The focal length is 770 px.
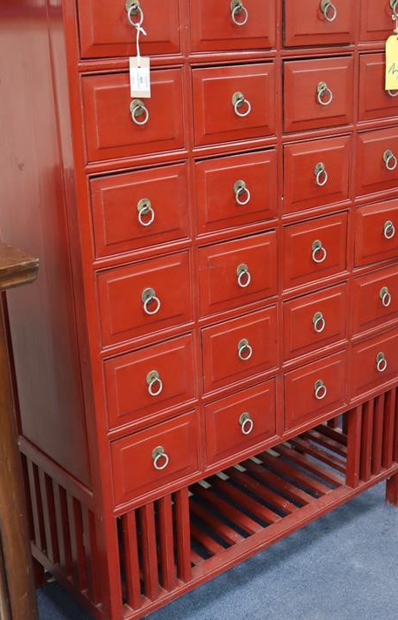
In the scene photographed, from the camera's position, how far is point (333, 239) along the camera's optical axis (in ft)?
6.42

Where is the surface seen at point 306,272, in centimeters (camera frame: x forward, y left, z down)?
(192, -27, -9)

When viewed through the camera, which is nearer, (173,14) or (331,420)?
(173,14)

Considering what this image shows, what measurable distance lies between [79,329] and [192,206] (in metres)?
0.35

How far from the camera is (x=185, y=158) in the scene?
1.59 meters

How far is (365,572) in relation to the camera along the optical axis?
214cm

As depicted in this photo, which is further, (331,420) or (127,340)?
(331,420)

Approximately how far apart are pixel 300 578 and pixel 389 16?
1.50 m

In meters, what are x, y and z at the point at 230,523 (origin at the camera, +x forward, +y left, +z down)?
(2.32, -0.09, 0.65)

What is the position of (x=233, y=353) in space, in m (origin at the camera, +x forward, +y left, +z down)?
(1.82, -0.08, 0.10)

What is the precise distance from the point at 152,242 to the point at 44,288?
0.89ft

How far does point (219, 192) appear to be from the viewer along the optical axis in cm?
167

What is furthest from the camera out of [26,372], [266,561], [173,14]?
[266,561]

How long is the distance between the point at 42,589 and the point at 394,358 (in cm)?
120

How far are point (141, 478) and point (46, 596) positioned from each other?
0.62m

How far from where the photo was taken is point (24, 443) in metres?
1.96

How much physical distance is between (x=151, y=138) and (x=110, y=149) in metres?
0.10

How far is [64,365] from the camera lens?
1.68m

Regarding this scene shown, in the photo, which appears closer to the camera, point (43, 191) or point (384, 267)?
point (43, 191)

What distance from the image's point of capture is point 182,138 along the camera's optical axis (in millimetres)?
1574

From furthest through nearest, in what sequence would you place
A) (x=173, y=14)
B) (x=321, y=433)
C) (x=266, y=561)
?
(x=321, y=433) > (x=266, y=561) > (x=173, y=14)

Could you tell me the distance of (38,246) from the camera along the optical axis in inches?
65.3

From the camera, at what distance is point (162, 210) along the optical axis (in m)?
1.58
